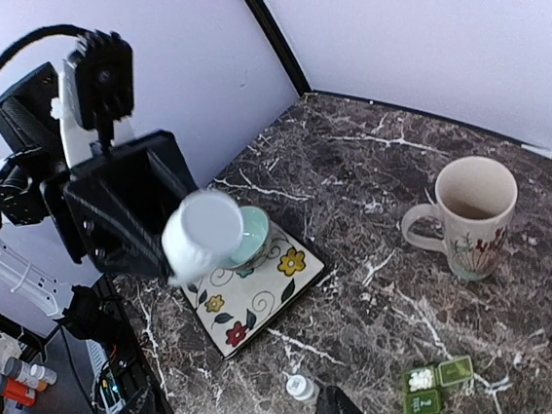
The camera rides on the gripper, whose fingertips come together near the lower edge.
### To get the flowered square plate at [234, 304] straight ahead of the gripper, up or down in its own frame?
Down.

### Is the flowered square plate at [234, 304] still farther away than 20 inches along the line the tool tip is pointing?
No.

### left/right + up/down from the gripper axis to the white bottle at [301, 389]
7.3 centimetres right, 22.4 centimetres down.

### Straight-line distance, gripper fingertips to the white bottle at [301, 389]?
About 29.5 centimetres.

